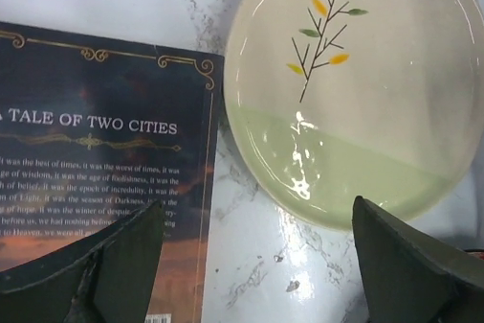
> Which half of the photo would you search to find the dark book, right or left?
left
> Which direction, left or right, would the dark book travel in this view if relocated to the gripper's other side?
right
